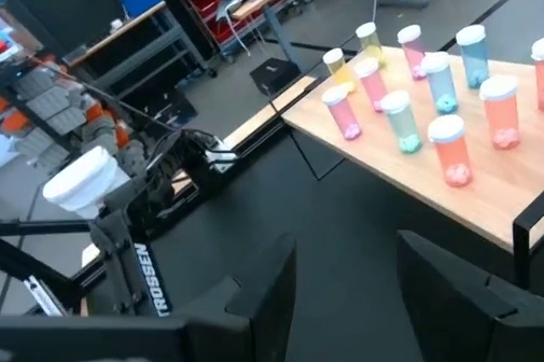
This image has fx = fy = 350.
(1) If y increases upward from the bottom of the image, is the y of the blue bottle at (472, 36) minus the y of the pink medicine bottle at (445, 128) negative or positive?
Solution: positive
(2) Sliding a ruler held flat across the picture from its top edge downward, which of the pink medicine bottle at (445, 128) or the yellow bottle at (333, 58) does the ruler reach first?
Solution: the yellow bottle
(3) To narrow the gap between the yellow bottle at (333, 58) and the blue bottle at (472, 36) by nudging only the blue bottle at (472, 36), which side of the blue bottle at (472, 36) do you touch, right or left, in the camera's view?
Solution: right
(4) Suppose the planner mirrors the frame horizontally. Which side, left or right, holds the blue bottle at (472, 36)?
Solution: left
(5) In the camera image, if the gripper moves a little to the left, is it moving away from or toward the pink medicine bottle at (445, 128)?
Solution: away from
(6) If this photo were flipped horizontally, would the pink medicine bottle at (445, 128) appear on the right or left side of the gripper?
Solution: left
